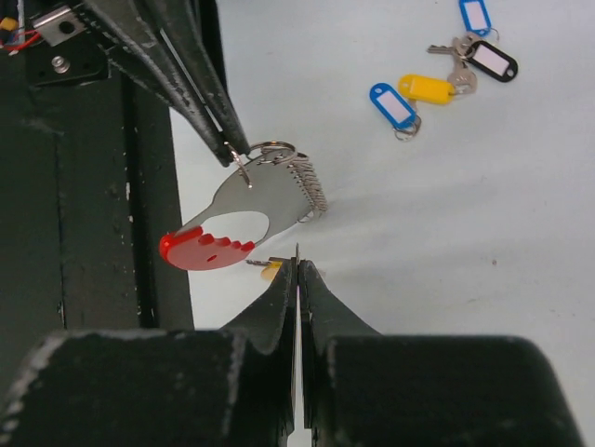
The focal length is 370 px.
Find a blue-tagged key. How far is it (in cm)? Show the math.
Position in the image: (471, 18)
Endpoints: (463, 20), (488, 13)
Span in the image = √((488 − 463)² + (20 − 13)²) = 26 px
True span ≈ 2.3 cm
Depth = focal length × true span ÷ span in the image = 370 × 2.3 ÷ 26 = 32.7 cm
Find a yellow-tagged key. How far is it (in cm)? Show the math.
Position in the image: (416, 88)
Endpoints: (398, 84), (454, 94)
Span in the image = √((454 − 398)² + (94 − 84)²) = 57 px
True span ≈ 4.9 cm
Depth = focal length × true span ÷ span in the image = 370 × 4.9 ÷ 57 = 31.8 cm
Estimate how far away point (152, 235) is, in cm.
30.9
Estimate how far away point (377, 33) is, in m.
0.330
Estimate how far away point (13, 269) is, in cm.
29.8
